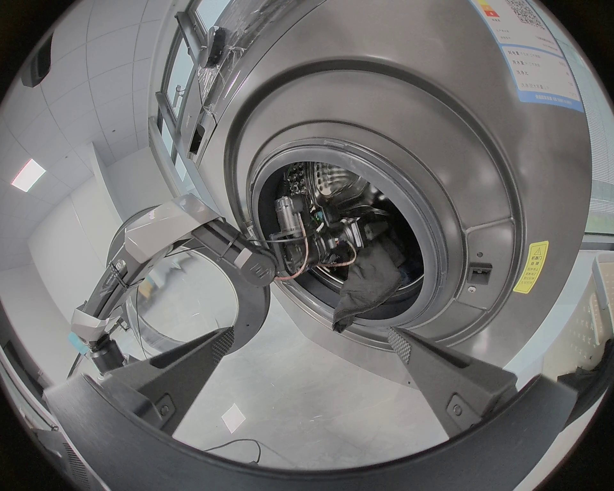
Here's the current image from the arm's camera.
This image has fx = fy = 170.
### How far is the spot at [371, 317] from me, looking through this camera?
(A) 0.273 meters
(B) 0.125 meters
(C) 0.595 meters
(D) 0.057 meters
(A)

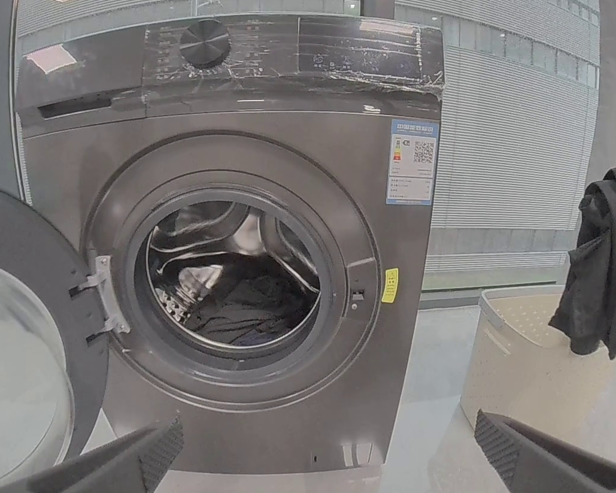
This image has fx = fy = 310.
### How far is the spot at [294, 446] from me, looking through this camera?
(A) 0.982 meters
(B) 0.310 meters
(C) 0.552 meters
(C)

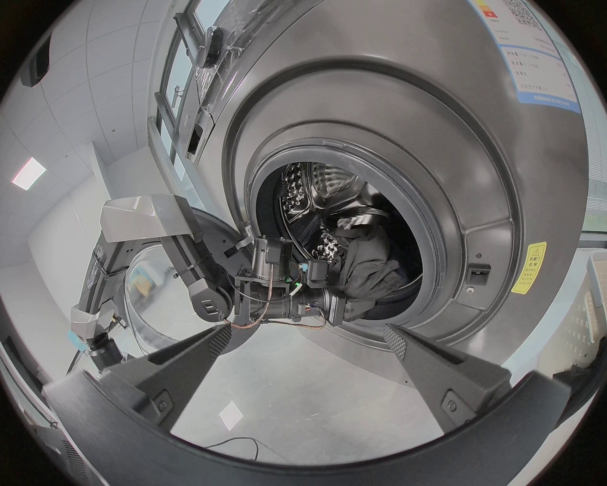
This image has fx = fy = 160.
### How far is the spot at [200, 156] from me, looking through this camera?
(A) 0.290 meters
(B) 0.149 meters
(A)

